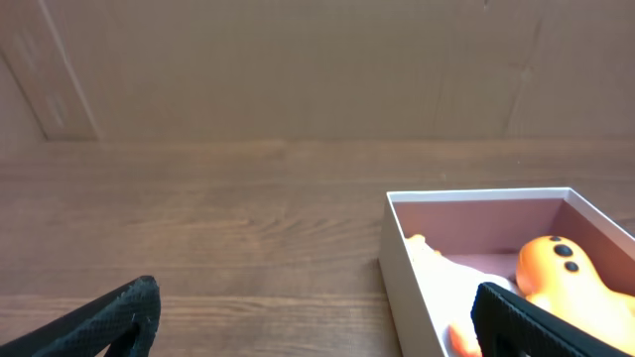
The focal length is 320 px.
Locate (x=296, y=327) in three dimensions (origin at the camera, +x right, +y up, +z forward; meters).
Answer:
(-0.021, -0.137, 0.297)

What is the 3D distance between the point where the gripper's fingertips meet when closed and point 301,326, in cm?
22.7

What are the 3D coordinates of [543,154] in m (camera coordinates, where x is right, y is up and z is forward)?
(0.405, 0.046, 0.576)

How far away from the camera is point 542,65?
56.0cm

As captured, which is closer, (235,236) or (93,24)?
(235,236)

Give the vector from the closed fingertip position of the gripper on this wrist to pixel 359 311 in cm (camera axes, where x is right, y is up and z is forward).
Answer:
(4.0, -9.4, 21.5)

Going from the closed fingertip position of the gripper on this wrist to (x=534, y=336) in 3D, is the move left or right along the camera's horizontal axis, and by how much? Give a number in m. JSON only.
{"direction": "right", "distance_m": 0.048}

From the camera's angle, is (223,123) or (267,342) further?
(223,123)

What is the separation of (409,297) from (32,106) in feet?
2.341

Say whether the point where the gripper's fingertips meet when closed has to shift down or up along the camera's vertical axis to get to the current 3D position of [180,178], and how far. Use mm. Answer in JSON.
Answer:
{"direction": "up", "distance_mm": 36}

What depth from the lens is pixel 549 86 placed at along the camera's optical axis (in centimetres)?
58.0

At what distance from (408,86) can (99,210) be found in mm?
526

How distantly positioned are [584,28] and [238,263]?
654 millimetres

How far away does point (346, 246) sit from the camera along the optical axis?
0.385 metres

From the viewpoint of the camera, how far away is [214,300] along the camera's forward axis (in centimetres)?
32.1

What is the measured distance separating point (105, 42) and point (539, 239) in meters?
0.660

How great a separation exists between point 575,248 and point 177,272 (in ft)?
1.278

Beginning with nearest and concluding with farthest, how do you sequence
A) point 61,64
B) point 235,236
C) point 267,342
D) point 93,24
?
point 267,342 < point 235,236 < point 93,24 < point 61,64

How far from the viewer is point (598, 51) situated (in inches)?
21.60

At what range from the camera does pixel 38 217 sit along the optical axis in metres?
0.433

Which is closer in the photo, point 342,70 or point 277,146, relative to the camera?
point 342,70

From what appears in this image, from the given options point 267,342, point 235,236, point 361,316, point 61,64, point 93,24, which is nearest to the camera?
point 267,342

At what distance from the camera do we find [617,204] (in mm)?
448

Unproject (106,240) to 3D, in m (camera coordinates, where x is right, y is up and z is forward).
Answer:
(-0.262, -0.075, 0.395)

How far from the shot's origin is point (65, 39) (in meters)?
0.517

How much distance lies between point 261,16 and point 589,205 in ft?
1.611

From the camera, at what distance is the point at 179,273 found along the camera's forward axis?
352 mm
